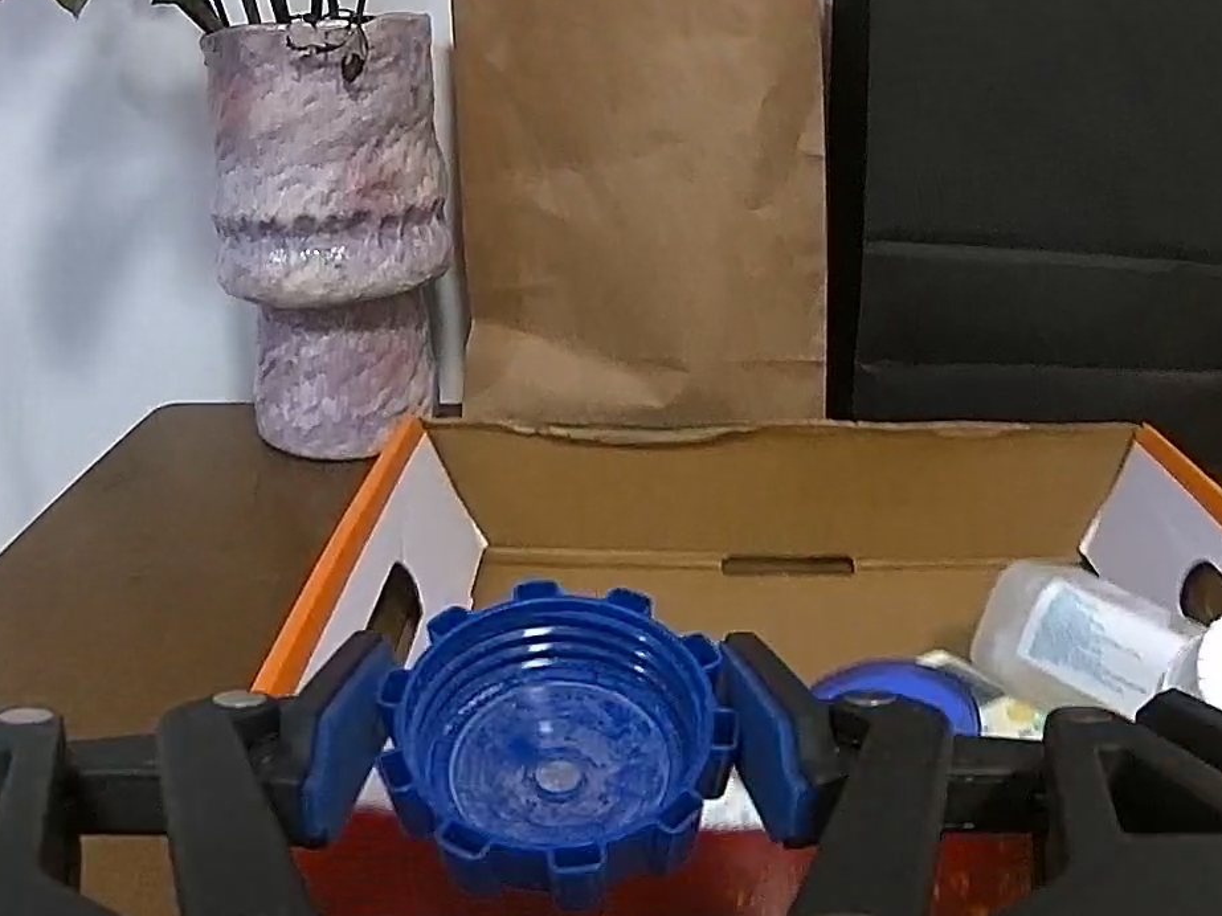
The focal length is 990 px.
Prompt: Determine whether the blue lid at [560, 732] is narrower than 9 cm.
a. Yes
b. No
Response: a

Prompt: What is the distance between the camera and the brown paper bag at [641, 111]?
a. 10.8 cm
b. 4.9 cm
c. 51.8 cm
d. 23.7 cm
Response: c

Prompt: camera to the blue lid at [560, 732] distance pls
a. 7.6 cm
b. 26.7 cm
c. 14.2 cm
Response: c

